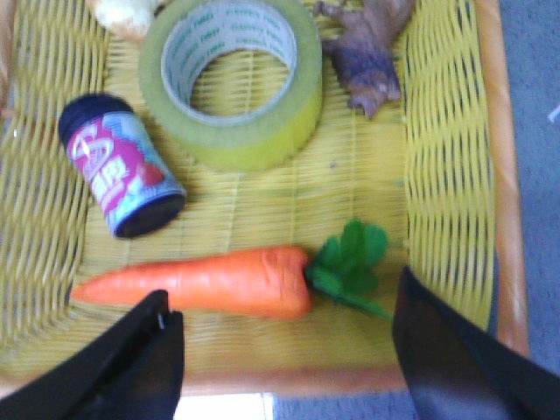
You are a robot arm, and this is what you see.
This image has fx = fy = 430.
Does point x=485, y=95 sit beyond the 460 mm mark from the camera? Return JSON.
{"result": false}

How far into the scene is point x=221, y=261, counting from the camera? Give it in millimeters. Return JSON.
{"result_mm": 246}

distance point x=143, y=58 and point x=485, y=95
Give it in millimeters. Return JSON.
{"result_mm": 201}

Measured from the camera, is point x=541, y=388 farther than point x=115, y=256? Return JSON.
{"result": false}

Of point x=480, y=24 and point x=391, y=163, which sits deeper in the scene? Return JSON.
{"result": "point x=391, y=163"}

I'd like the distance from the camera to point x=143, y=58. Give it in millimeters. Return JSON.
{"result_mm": 265}

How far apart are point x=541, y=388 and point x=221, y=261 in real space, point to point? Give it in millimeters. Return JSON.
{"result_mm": 194}

